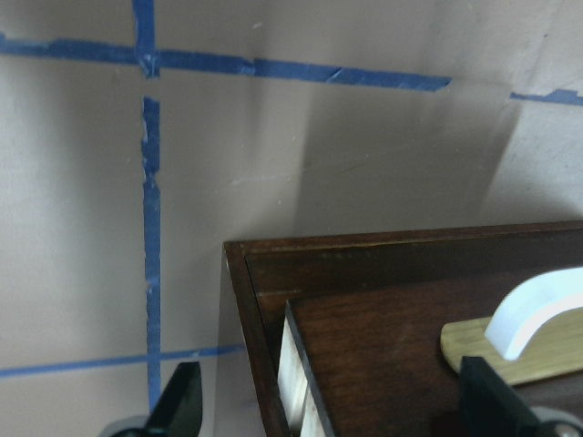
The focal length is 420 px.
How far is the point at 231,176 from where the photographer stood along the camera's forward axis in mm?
260

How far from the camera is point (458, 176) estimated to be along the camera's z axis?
31.8 centimetres

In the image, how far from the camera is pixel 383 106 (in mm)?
264

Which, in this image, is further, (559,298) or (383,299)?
(383,299)

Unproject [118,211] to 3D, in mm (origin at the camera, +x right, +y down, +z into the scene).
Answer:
(-106, -4, 252)

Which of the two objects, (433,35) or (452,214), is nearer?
(433,35)

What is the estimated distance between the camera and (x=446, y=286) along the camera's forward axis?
0.24 metres

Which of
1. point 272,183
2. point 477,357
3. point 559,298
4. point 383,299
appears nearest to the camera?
point 477,357

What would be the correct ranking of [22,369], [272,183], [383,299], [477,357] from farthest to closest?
[22,369] > [272,183] > [383,299] > [477,357]

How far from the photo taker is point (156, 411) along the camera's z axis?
114 millimetres

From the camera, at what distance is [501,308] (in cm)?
19.4

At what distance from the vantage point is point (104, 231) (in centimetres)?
25.7

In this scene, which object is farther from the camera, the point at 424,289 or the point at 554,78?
the point at 554,78

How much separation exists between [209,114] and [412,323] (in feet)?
0.51

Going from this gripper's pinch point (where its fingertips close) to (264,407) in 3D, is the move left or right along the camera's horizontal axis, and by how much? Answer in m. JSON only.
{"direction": "left", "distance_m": 0.026}

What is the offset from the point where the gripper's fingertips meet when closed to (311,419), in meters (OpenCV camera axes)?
(-0.005, 0.025, 0.015)

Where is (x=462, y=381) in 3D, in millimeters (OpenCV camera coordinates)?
(56, 55, 142)

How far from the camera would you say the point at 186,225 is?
0.888ft

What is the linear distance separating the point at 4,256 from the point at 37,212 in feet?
0.12

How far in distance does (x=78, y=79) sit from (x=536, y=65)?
11.00 inches

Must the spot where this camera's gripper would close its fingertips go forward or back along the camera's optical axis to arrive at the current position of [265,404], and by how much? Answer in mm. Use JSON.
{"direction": "forward", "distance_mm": 34}

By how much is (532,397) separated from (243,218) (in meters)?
0.19

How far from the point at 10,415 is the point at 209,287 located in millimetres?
190

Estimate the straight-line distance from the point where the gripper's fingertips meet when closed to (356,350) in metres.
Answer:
0.04

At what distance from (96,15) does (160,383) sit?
0.926 ft

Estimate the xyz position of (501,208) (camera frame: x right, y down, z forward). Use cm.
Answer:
(17.2, -0.8, 35.2)

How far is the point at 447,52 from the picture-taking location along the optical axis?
0.26 metres
